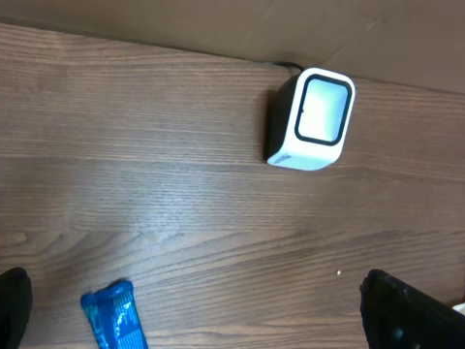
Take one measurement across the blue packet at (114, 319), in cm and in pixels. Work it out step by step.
Actual size ≈ 5.2 cm
Endpoints: (91, 325), (137, 314)
Apparent size = √((137 − 91)² + (325 − 314)²) = 47 px
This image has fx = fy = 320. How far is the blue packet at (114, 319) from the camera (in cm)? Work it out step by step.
Depth = focal length × actual size ÷ apparent size = 320 × 5.2 ÷ 47 = 35.4 cm
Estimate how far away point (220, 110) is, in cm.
45.4
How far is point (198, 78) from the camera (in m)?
0.452
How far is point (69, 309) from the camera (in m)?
0.360
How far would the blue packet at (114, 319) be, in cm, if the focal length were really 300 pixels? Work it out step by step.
Depth = focal length × actual size ÷ apparent size = 300 × 5.2 ÷ 47 = 33.2 cm
